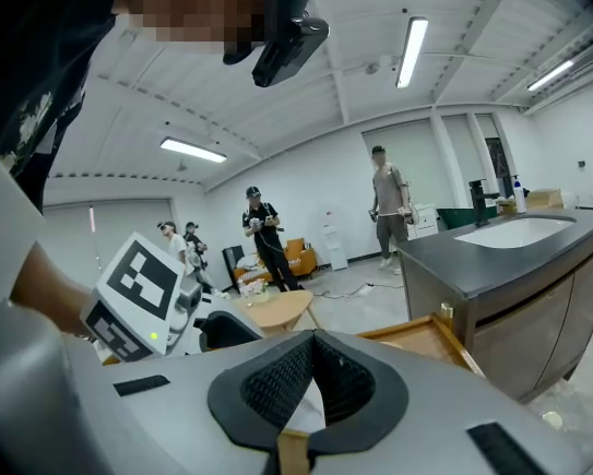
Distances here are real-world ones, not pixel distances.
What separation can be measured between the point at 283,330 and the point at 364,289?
4.240 ft

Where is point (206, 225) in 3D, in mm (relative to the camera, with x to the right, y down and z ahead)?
(-2289, -328, 4029)

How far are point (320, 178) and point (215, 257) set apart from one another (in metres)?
3.125

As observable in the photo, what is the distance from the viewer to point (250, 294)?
129.2 cm

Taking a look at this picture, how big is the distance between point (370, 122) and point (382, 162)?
1.714m

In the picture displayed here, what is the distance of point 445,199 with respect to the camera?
8.124ft

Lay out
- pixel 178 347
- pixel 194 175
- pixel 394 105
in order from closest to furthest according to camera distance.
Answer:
pixel 178 347 < pixel 394 105 < pixel 194 175

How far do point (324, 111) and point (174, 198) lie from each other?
357.7 cm

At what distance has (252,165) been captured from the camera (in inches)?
139.36

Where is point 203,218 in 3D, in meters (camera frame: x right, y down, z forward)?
(-2.360, -0.493, 3.988)

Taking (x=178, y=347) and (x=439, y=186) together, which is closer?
(x=178, y=347)

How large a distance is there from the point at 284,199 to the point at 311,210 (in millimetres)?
645

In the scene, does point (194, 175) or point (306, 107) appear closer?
point (306, 107)

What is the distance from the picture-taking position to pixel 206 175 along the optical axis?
3773mm

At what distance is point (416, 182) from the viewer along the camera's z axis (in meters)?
2.645

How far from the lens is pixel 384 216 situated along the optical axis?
201.2cm

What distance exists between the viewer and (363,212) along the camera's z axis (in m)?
2.976

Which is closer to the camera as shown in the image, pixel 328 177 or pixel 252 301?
pixel 252 301

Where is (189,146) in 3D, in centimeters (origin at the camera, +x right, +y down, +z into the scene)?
(-148.6, -125.8, 197.9)

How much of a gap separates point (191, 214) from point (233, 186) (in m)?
1.206

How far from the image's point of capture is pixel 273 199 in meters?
3.589

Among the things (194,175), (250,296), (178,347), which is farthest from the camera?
(194,175)

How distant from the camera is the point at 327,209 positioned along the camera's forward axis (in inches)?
125.83
